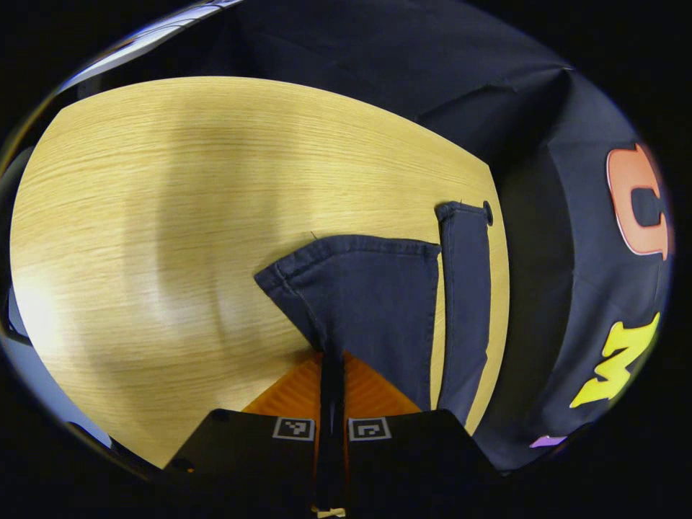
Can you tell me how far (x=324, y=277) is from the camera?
0.152m

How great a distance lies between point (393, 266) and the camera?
0.195 metres

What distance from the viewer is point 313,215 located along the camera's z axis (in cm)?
15.3

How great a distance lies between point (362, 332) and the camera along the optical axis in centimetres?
16.9

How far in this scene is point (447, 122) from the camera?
49.4 centimetres

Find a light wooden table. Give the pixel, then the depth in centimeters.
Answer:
(166,216), 9.5 centimeters

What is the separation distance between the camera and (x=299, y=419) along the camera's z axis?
0.063 meters

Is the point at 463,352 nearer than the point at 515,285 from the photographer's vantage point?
Yes

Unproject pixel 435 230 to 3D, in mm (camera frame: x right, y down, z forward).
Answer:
(102, -38, 246)

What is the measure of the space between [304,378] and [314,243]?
0.093 m

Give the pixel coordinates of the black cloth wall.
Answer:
[570, 252]

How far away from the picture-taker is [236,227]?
0.398 feet

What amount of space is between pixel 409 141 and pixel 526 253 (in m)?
0.454

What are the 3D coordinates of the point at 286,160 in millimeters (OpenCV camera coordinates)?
(-40, -77, 141)

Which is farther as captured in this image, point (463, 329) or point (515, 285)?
point (515, 285)

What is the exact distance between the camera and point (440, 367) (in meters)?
0.248

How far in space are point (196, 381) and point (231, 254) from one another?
0.299ft

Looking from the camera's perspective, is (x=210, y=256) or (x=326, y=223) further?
(x=326, y=223)

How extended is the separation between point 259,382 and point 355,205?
16.1cm
